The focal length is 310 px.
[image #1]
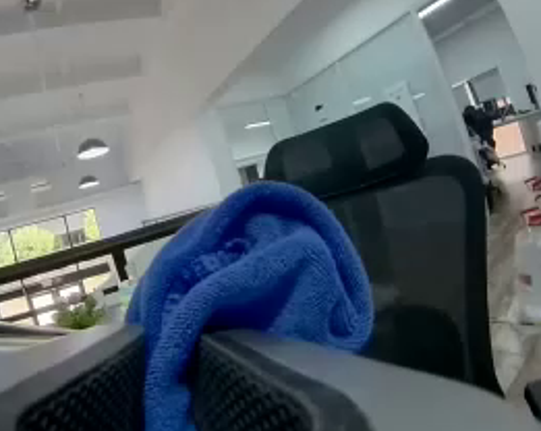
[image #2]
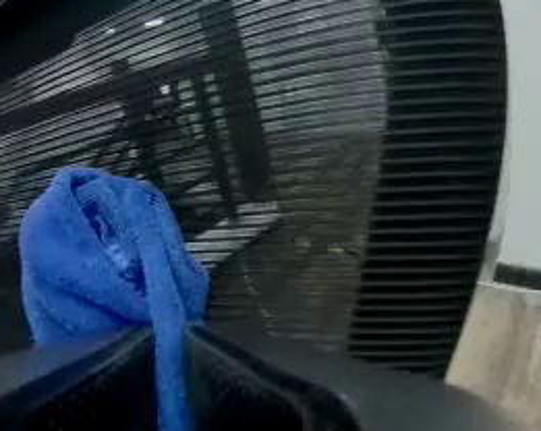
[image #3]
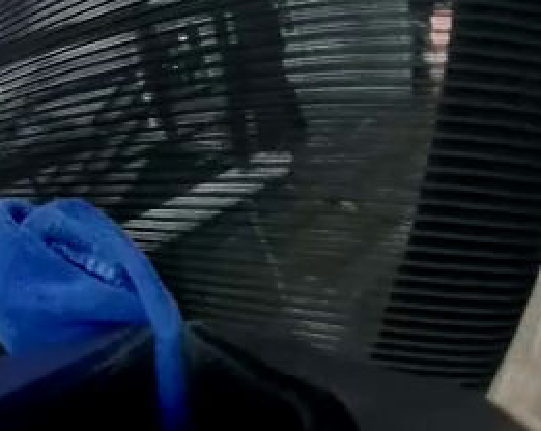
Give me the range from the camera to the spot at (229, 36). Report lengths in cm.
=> Estimated at 10.5 cm.
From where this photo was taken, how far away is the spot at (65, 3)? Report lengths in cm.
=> Looks like 10.3 cm.
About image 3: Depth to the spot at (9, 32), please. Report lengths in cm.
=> Estimated at 10.6 cm.
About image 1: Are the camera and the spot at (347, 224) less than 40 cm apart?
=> no
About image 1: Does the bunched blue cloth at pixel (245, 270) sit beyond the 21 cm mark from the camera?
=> no
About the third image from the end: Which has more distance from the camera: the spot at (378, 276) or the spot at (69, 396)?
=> The spot at (378, 276) is deeper.
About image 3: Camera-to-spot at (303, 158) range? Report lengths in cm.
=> 11.7 cm from the camera.
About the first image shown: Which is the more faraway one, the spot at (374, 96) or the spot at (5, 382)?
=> The spot at (374, 96) is more distant.
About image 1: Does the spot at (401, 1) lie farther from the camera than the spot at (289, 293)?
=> yes
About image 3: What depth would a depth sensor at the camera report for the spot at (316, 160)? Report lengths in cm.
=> It's about 11.7 cm away.
